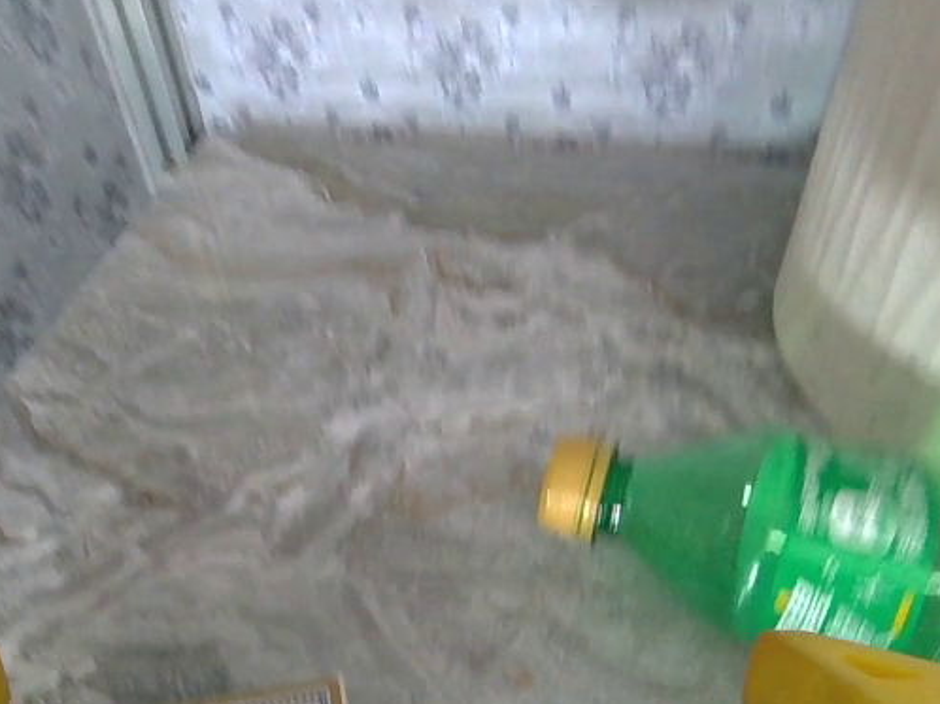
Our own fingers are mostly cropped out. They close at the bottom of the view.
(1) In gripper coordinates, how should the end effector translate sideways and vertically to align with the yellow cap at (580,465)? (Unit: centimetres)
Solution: 6.2 centimetres right, then 4.0 centimetres down
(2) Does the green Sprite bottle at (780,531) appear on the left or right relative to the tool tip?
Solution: Right
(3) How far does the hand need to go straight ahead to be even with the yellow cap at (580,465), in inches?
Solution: About 4.7 inches
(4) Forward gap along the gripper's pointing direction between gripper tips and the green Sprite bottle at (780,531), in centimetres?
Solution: About 8.4 centimetres
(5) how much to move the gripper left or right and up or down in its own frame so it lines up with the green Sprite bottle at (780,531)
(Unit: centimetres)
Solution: 10.3 centimetres right, then 3.7 centimetres down
